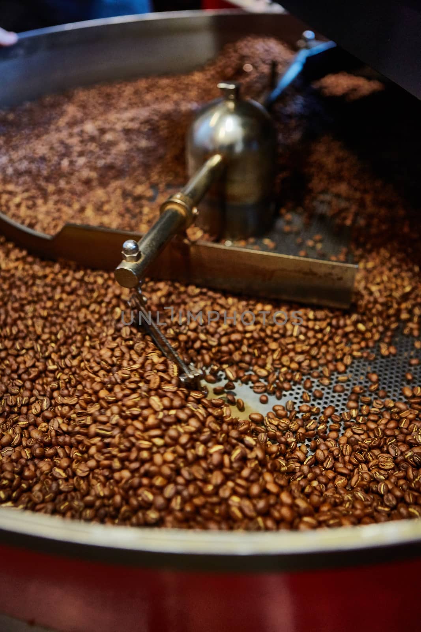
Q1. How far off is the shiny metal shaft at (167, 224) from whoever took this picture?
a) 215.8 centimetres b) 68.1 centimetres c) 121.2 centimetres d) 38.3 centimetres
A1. b

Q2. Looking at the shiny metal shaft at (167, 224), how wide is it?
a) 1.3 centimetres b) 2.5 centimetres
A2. b

